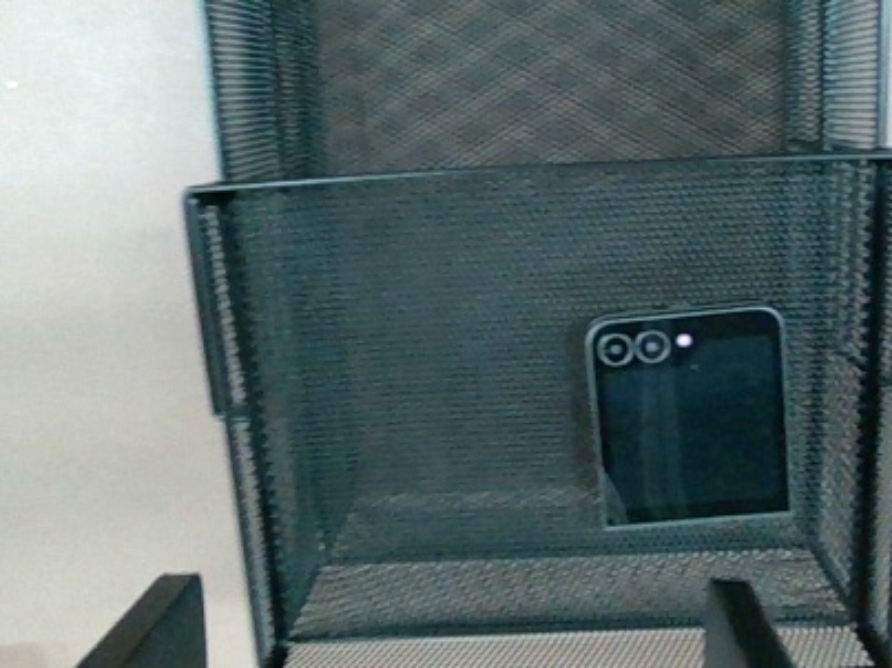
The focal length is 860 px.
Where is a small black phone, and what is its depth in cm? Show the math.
Pixel: (687, 383)
Edges: (682, 313), (697, 518)
Span in pixels = sqrt((697 - 682)**2 + (518 - 313)**2) = 206 px
Actual span ~ 8.0 cm
Distance from the camera = focal length * actual span / span in pixels = 860 * 8.0 / 206 = 33.4 cm
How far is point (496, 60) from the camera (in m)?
0.423
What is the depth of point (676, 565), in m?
0.404
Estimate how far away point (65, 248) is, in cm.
45.0
